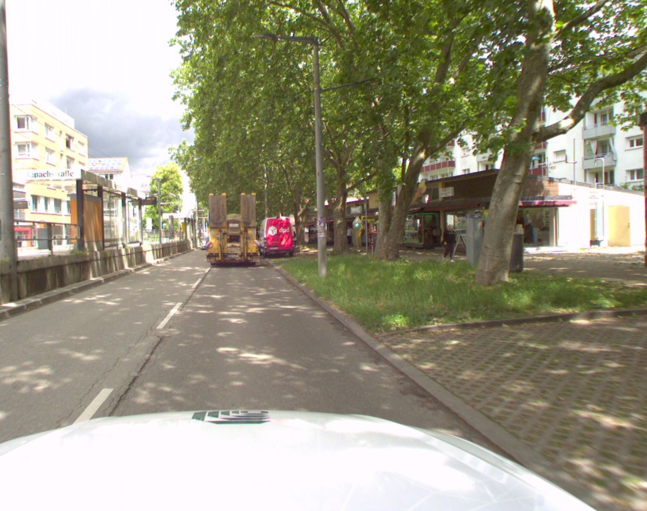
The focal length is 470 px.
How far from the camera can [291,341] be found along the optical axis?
6.89 metres

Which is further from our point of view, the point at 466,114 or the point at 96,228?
the point at 96,228

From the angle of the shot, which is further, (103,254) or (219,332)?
(103,254)

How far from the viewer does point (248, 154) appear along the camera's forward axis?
32001mm

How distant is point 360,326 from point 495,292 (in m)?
2.39

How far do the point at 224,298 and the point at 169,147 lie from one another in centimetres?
3070

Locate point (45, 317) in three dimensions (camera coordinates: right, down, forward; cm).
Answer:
(-529, 119, 804)

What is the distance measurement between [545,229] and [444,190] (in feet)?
21.3

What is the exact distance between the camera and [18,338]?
6244 mm

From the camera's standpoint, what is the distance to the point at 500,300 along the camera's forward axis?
8446 mm

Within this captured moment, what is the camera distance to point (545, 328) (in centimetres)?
740

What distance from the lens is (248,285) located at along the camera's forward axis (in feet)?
46.9

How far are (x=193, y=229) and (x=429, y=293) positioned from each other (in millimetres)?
45481

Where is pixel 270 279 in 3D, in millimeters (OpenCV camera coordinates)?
(-1985, 821, 16204)

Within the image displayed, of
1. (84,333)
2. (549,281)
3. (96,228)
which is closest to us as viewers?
(84,333)

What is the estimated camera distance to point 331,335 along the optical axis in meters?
7.41

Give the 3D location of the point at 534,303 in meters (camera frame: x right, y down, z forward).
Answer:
(3.24, 0.74, 8.50)

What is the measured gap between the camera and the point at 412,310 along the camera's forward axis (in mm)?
8090

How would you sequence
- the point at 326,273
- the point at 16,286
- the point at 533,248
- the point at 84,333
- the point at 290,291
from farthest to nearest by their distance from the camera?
the point at 533,248 → the point at 326,273 → the point at 290,291 → the point at 16,286 → the point at 84,333

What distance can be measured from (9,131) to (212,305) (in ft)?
19.0

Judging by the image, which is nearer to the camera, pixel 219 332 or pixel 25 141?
pixel 219 332

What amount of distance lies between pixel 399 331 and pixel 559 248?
63.7 feet

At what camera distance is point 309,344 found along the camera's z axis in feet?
22.4
